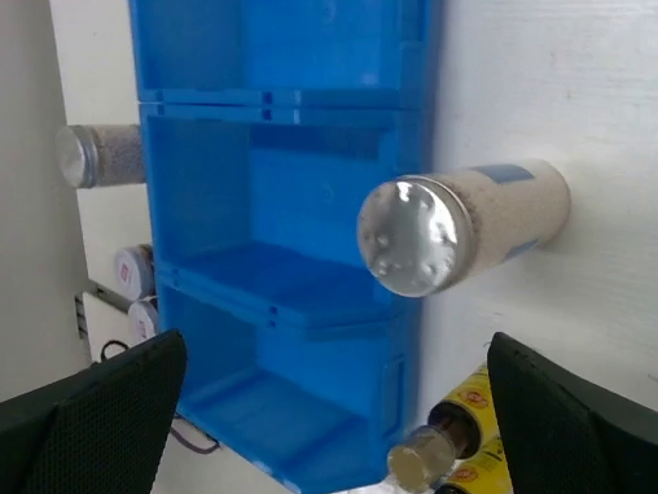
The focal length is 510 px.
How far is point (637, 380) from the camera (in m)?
0.329
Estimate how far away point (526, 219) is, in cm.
27.0
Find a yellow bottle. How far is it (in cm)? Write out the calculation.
Position in the image: (459, 427)
Edges: (430, 411), (469, 456)
Span in the image = √((469 - 430)² + (456 - 411)²) = 60 px
Real span ≈ 3.4 cm
Distance from the camera = focal length × real span / span in the image = 510 × 3.4 / 60 = 28.9 cm
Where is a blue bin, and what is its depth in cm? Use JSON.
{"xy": [329, 35], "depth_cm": 42.0}
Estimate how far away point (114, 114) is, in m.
0.683
